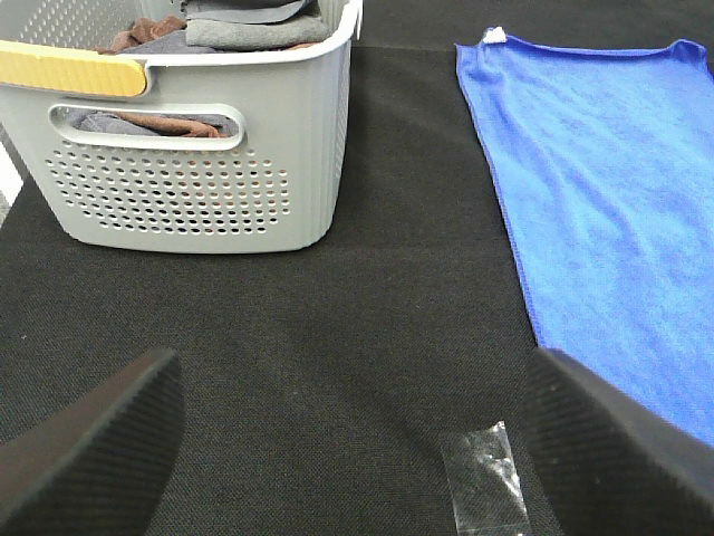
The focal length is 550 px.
The point at (470, 106) sits 60.9 centimeters from the camera.
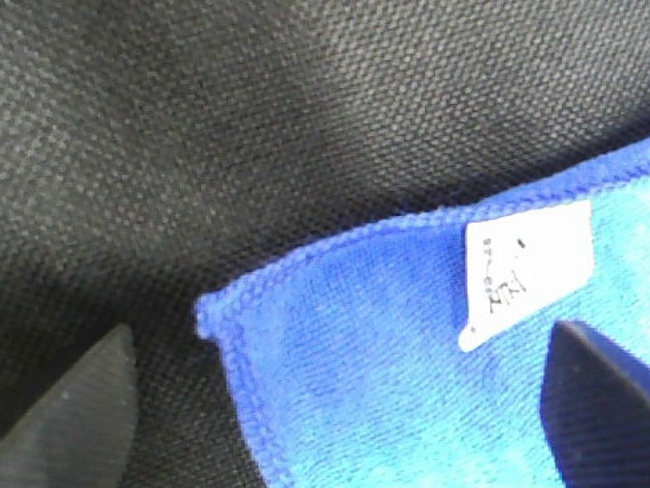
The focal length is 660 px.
The point at (108, 363) sits 10.8 centimeters from the camera.
